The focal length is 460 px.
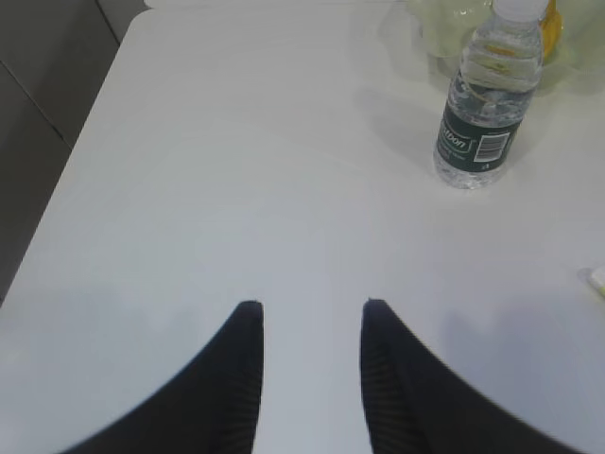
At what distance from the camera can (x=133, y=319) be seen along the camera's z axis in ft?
1.206

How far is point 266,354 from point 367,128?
0.237m

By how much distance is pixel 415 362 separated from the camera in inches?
3.42

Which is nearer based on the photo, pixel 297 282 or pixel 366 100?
pixel 297 282

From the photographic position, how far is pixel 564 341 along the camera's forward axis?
33.0 cm

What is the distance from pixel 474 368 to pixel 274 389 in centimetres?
14.0

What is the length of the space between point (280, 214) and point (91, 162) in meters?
0.205

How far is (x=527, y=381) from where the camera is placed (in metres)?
0.318

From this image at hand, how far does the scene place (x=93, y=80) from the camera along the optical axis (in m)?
1.247

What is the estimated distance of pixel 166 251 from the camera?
1.309ft

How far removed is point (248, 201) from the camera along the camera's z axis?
0.420 metres

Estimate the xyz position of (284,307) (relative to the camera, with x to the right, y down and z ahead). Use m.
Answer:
(-0.015, 0.074, 0.362)

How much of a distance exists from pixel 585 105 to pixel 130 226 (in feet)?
1.449

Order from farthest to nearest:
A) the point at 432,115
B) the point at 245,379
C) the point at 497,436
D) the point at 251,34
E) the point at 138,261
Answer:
the point at 251,34 → the point at 432,115 → the point at 138,261 → the point at 245,379 → the point at 497,436

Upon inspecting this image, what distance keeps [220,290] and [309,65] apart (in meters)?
0.276

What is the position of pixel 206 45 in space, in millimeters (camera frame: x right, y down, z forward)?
(-113, -196, 550)

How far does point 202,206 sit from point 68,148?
2.845 feet

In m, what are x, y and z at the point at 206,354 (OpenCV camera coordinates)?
(-0.019, 0.027, 0.091)

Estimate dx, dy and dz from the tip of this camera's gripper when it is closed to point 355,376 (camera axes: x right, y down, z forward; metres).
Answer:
(0.035, 0.084, 0.208)

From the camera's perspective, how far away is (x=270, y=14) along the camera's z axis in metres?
0.572

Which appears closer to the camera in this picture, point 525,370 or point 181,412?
point 181,412

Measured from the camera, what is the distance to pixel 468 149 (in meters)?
0.365

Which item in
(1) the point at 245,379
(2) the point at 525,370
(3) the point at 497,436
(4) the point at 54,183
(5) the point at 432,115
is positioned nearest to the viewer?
(3) the point at 497,436

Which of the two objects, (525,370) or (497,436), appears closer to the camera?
(497,436)

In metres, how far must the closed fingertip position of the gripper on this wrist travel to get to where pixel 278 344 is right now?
0.236

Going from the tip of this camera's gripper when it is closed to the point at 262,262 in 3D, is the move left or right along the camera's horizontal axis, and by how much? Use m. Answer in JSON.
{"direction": "left", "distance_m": 0.036}

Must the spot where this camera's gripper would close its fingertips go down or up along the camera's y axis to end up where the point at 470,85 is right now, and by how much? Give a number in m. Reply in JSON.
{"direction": "up", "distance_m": 0.121}
